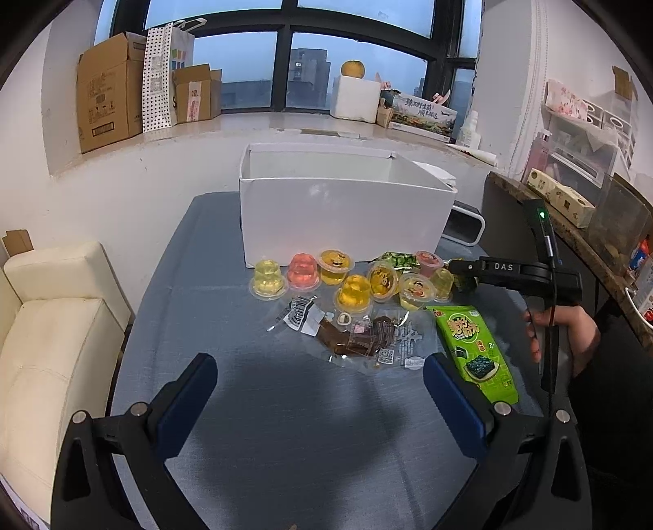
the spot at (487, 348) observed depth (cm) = 23.3
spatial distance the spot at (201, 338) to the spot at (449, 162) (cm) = 72.7
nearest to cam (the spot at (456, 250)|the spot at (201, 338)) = spot at (201, 338)
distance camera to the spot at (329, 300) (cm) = 28.7
